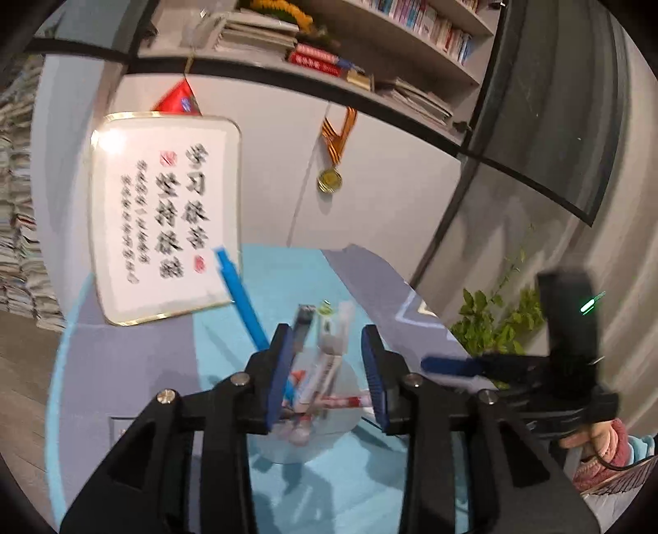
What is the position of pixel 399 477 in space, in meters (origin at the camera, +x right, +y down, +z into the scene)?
(0.068, 0.205, 0.177)

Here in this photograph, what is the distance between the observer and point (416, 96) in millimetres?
669

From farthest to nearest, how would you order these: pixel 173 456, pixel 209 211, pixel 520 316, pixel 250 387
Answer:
pixel 520 316 → pixel 209 211 → pixel 250 387 → pixel 173 456

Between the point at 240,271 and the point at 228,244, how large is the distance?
4.1 centimetres

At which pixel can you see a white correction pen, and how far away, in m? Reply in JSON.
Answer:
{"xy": [329, 362], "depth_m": 0.157}

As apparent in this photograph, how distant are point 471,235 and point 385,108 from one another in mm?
549

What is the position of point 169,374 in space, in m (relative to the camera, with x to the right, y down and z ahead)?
(-0.162, 0.107, 0.201)

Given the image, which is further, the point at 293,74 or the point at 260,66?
the point at 293,74

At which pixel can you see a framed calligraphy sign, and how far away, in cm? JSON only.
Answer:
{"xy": [164, 214], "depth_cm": 23.6}

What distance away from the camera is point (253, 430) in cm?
6.4

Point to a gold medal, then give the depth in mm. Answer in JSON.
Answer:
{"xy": [329, 179], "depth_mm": 618}

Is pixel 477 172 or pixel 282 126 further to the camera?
pixel 477 172

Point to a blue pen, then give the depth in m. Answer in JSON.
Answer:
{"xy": [238, 288], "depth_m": 0.132}

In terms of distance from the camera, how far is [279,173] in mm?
579

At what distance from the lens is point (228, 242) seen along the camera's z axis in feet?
0.975

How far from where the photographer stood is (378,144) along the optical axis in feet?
2.032

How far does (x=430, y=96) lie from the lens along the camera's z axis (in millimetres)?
681

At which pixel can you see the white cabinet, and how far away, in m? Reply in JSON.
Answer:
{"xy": [390, 185], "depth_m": 0.709}

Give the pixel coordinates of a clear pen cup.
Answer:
(329, 427)

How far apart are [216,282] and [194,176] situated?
0.134m

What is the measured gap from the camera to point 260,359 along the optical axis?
0.093 metres

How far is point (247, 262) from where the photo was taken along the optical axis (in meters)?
0.406

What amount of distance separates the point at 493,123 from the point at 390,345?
87.8cm
